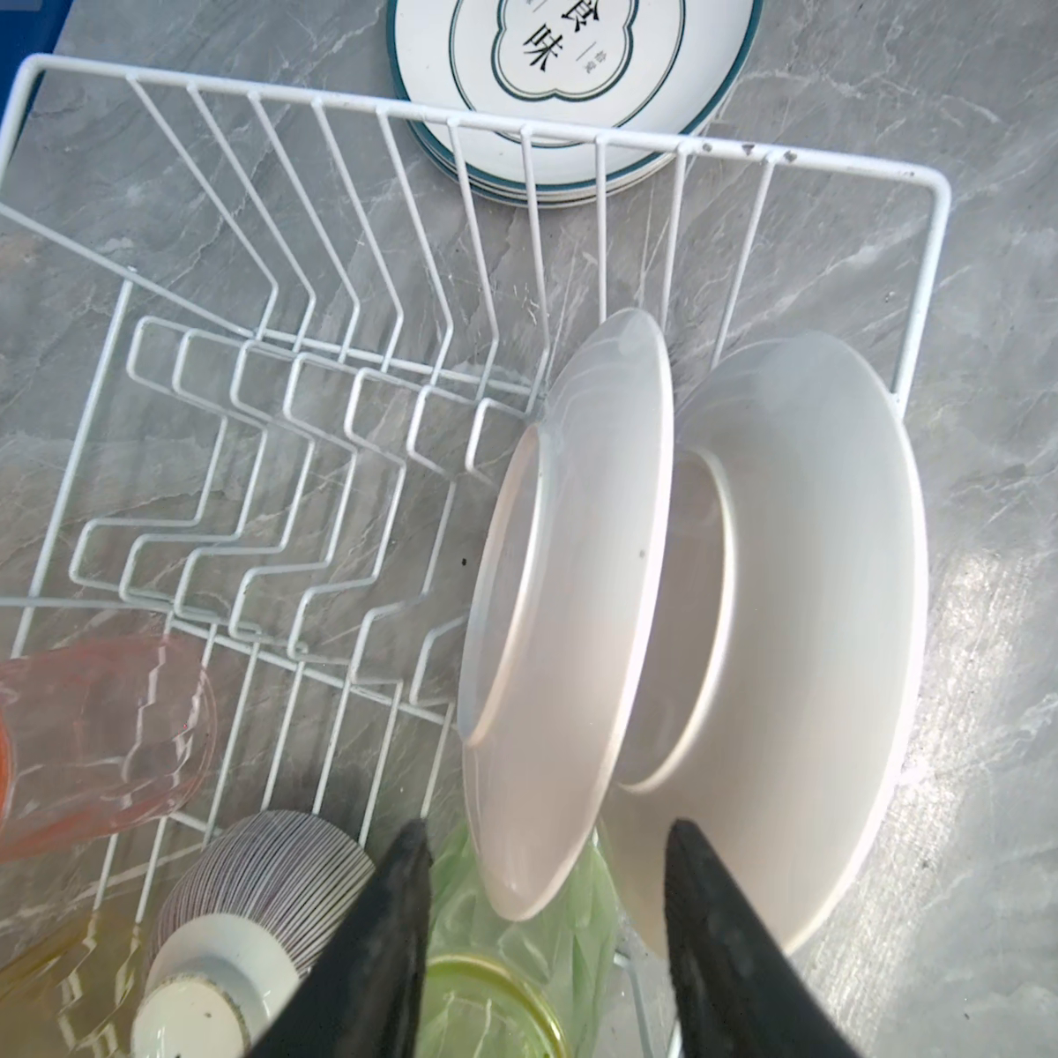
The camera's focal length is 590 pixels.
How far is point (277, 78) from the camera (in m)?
0.344
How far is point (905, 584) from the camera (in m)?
0.113
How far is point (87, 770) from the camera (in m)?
0.230
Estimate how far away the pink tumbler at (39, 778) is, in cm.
21.1
